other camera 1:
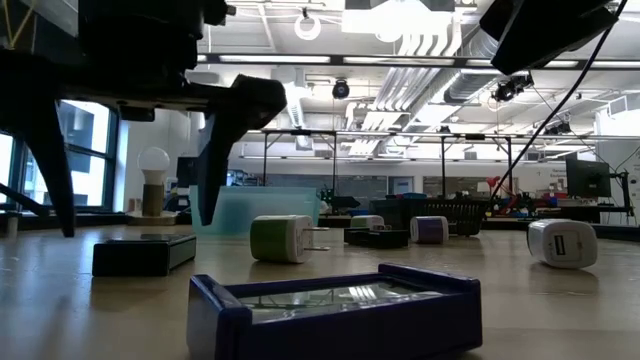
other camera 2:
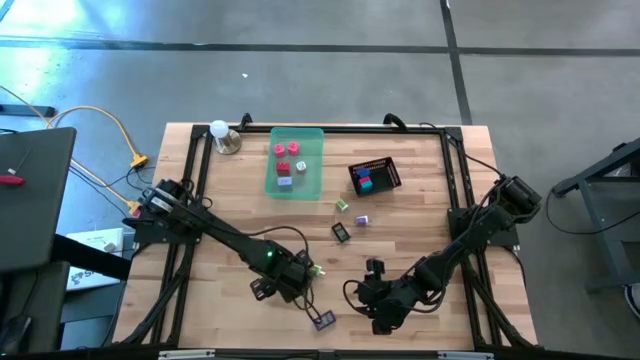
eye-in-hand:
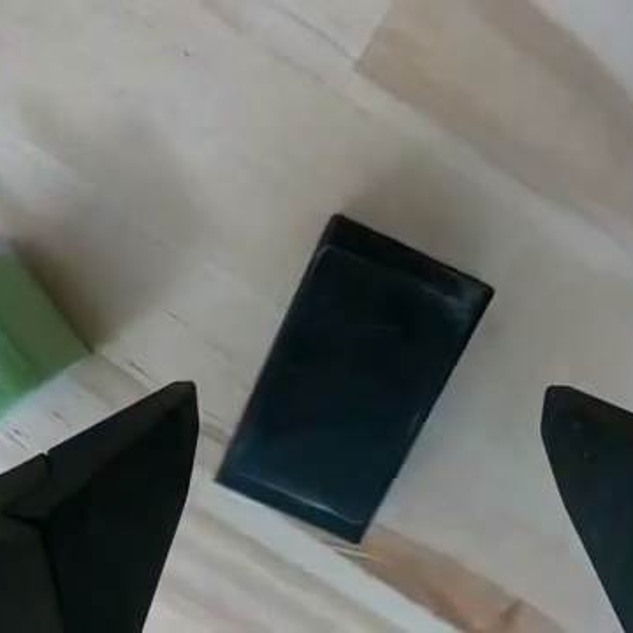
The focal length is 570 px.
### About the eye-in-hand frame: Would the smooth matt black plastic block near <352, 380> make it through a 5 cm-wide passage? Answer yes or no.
yes

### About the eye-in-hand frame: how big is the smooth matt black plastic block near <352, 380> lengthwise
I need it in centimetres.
6 cm

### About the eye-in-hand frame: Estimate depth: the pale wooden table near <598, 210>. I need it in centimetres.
12 cm

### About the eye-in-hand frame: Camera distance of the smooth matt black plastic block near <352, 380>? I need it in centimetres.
11 cm

